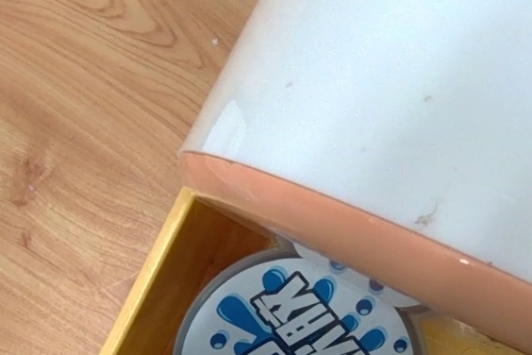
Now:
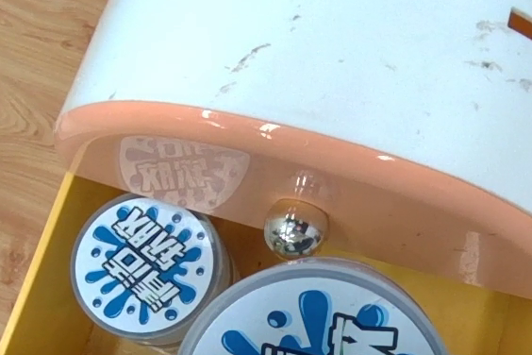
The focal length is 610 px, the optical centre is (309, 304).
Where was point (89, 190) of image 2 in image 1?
[208, 212]
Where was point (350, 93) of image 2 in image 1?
out of view
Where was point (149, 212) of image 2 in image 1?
[317, 289]
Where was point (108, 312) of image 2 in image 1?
out of view
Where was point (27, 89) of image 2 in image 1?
out of view
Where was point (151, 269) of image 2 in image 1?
out of view
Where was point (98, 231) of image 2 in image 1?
[224, 306]
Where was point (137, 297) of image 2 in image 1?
out of view
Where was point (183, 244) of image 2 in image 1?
out of view
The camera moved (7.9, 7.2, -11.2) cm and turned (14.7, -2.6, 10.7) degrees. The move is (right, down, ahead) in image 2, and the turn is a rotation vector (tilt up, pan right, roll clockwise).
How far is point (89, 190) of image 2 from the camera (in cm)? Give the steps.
Match in image 1: (208, 212)
Lens distortion: small
Without the rotation = (208, 212) rotated by (-14.7, 2.6, -10.7) degrees = (236, 386)
Parallax in y = 386 - 190 = 196 px
Pixels from centre = 386 - 304 = 82 px
Depth = (focal length * move down - pixels from centre * move ahead) / parallax = (610 * 7.2 - 82 * (-11.2)) / 196 = (4392 - (-918.4)) / 196 = 5310.4 / 196 = 27.1 cm
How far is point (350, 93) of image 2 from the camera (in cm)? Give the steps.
Match in image 1: out of view, so can't triangulate
Depth: about 17.2 cm
